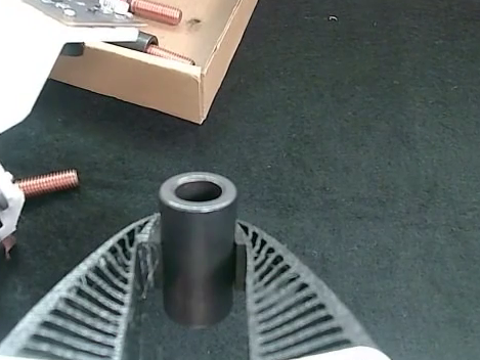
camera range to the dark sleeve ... 0.12 metres
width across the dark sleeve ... 0.02 metres
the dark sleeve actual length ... 0.04 metres
